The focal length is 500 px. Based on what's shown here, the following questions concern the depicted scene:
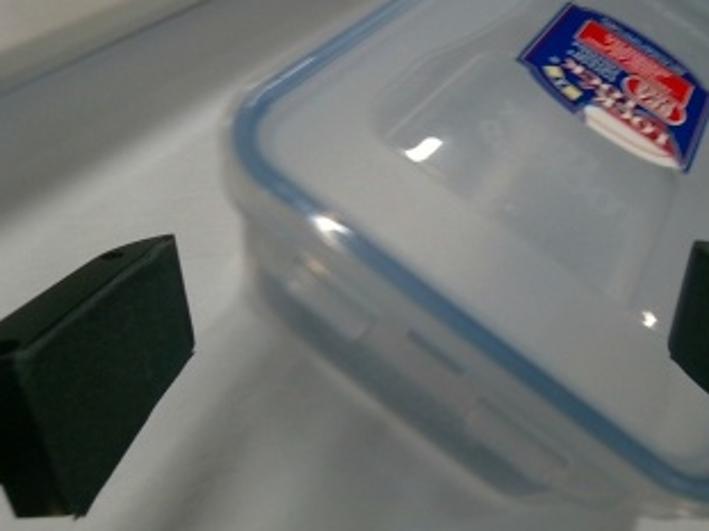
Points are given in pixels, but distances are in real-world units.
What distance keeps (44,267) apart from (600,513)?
0.177m

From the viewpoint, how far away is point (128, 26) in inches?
7.48

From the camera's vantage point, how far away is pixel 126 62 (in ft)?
0.616

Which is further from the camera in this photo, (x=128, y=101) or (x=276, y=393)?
(x=128, y=101)

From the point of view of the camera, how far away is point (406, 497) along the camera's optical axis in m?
0.134

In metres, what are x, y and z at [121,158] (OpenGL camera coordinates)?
(-0.075, 0.035, -0.168)

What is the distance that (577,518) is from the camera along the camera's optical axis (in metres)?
0.140

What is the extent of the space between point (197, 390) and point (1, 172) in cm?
9.1

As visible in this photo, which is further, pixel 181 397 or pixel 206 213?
pixel 206 213

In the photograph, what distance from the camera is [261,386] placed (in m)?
0.142

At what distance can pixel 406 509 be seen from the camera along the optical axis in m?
0.133

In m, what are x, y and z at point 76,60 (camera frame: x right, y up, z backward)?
(-0.097, 0.072, -0.182)

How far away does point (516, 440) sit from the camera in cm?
14.5

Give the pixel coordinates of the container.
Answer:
(504, 222)

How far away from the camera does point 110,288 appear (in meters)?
0.071

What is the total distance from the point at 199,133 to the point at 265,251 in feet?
0.173

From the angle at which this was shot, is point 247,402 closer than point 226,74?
Yes

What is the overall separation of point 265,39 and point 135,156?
0.259 feet
